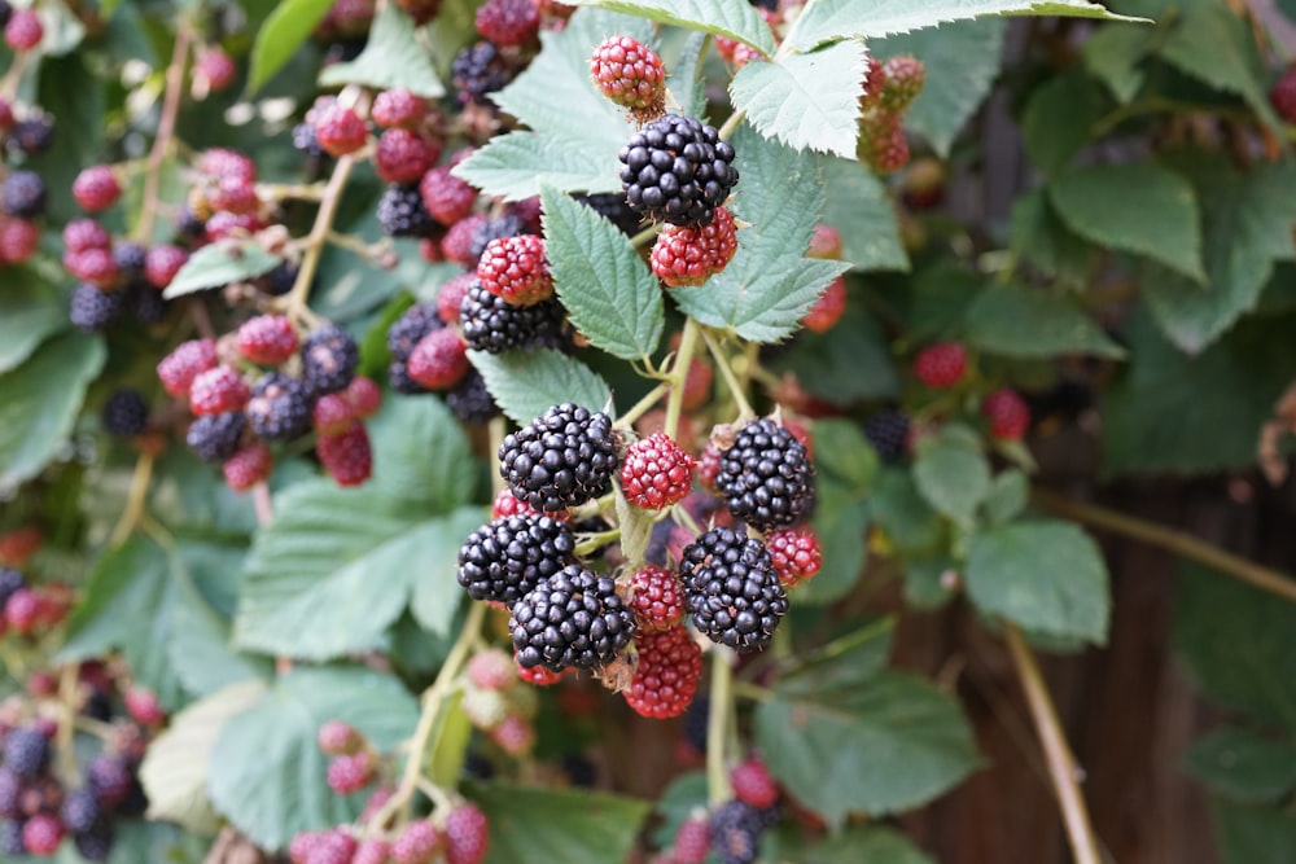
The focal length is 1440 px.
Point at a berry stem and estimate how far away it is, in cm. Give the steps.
Position in the image: (165, 132)
Edge pixels: (141, 241), (185, 21)
Size in pixels = sqrt((185 - 141)^2 + (241 - 21)^2) = 224 px
Actual size ≈ 6.0 cm
Depth = focal length * actual size / size in pixels = 1440 * 6.0 / 224 = 38.6 cm
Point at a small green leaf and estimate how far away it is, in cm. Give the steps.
Position in the image: (292, 757)
Edge pixels: (224, 816), (393, 676)
Size in pixels = sqrt((393 - 224)^2 + (816 - 676)^2) = 219 px
Actual size ≈ 5.4 cm
Depth = focal length * actual size / size in pixels = 1440 * 5.4 / 219 = 35.5 cm
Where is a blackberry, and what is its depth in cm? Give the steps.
Position in the image: (732, 590)
Edge pixels: (704, 534), (761, 647)
Size in pixels = sqrt((761 - 704)^2 + (647 - 534)^2) = 127 px
Actual size ≈ 2.1 cm
Depth = focal length * actual size / size in pixels = 1440 * 2.1 / 127 = 23.8 cm
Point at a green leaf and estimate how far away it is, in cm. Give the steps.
Position in the image: (364, 544)
Edge pixels: (261, 650), (463, 435)
Size in pixels = sqrt((463 - 261)^2 + (650 - 435)^2) = 295 px
Actual size ≈ 7.3 cm
Depth = focal length * actual size / size in pixels = 1440 * 7.3 / 295 = 35.6 cm
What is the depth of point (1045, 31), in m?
0.425
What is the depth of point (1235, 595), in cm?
46.5
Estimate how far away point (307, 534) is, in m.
0.355
